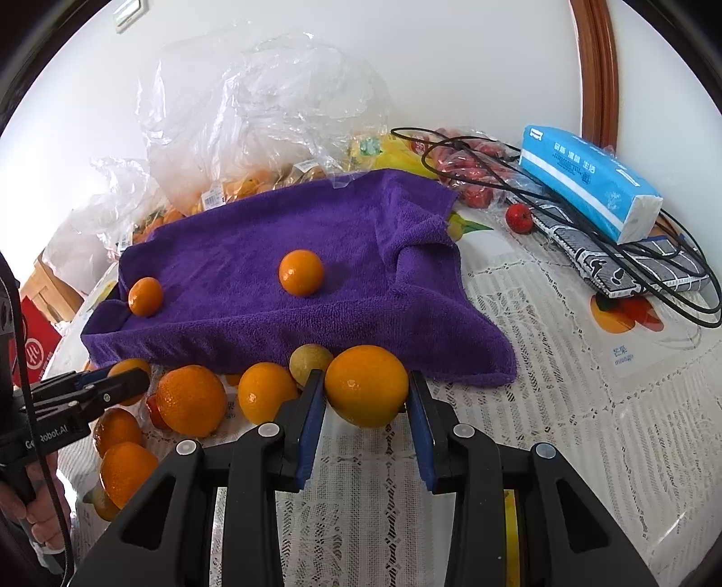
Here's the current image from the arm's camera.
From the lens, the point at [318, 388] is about 10.1 centimetres away.
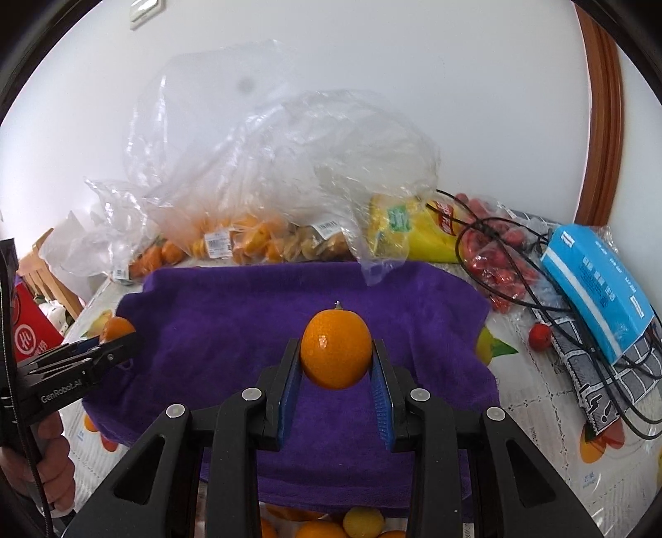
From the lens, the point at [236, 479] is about 4.2 centimetres away.
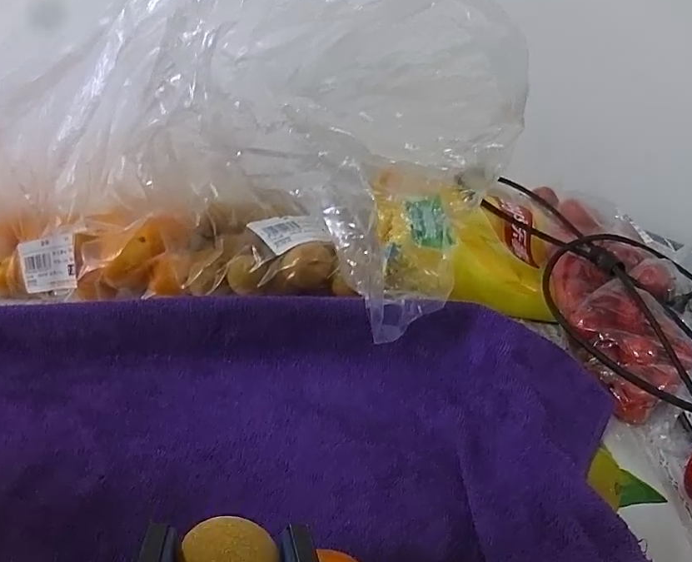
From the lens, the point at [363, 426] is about 21.7 centimetres away.
